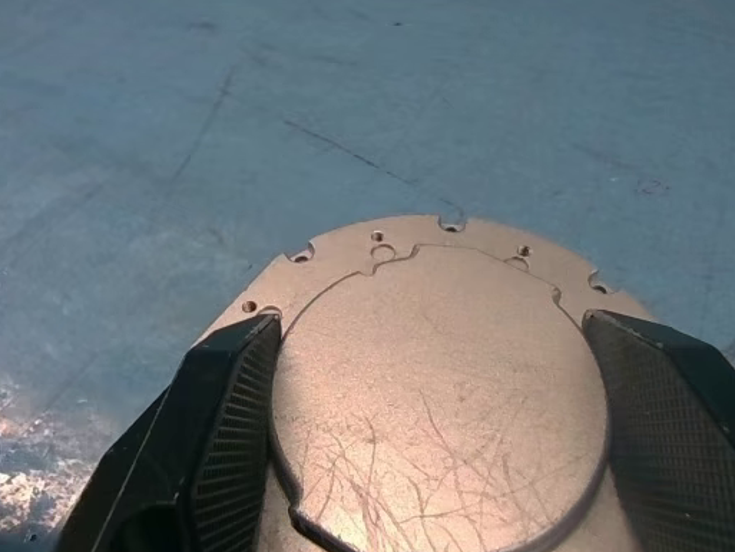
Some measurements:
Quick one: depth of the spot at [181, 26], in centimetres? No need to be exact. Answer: 26 centimetres
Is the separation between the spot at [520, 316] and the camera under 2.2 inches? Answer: no
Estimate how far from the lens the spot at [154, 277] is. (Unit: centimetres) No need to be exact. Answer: 17 centimetres
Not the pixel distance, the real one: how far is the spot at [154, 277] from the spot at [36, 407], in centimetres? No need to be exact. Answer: 5 centimetres
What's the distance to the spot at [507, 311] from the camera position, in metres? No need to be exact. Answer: 0.11 metres
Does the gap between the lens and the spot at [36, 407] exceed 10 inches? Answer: no
